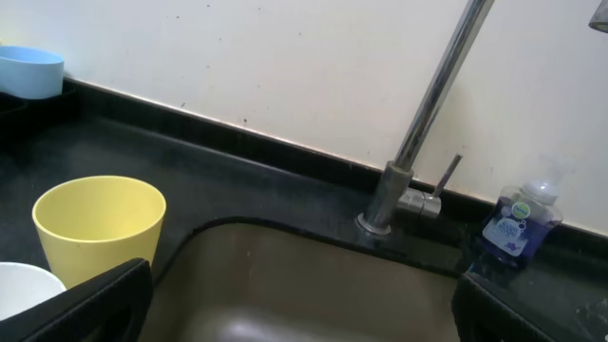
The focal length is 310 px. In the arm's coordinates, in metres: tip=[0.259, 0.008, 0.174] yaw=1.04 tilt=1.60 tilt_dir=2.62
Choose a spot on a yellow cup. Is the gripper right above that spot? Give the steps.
Yellow cup: pixel (100, 228)
Spot straight below the gripper: below the image
Offset right in the image ≈ -0.145 m
Offset up in the image ≈ 0.133 m
Image right, in the arm's axes = (cos(yaw), sin(yaw)) = (cos(1.04), sin(1.04)) = (0.506, 0.862)
Image up, in the arm's axes = (-sin(yaw), cos(yaw)) = (-0.862, 0.506)
Move = offset right · image right + offset up · image up = -0.145 · (0.506, 0.862) + 0.133 · (-0.862, 0.506) = (-0.188, -0.058) m
Target = tip + move = (0.259, 0.008) + (-0.188, -0.058) = (0.071, -0.050) m
Length of the move = √((-0.188)² + (-0.058)²) = 0.197 m
Lined up (within 0.02 m)? 0.197 ≥ 0.02, so no
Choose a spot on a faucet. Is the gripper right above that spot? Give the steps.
Faucet: pixel (418, 142)
Spot straight below the gripper: below the image
Offset right in the image ≈ 0.155 m
Offset up in the image ≈ 0.304 m
Image right, in the arm's axes = (cos(yaw), sin(yaw)) = (cos(1.04), sin(1.04)) = (0.506, 0.862)
Image up, in the arm's axes = (-sin(yaw), cos(yaw)) = (-0.862, 0.506)
Move = offset right · image right + offset up · image up = 0.155 · (0.506, 0.862) + 0.304 · (-0.862, 0.506) = (-0.184, 0.287) m
Target = tip + move = (0.259, 0.008) + (-0.184, 0.287) = (0.075, 0.295) m
Length of the move = √((-0.184)² + 0.287²) = 0.341 m
Lined up (within 0.02 m)? 0.341 ≥ 0.02, so no
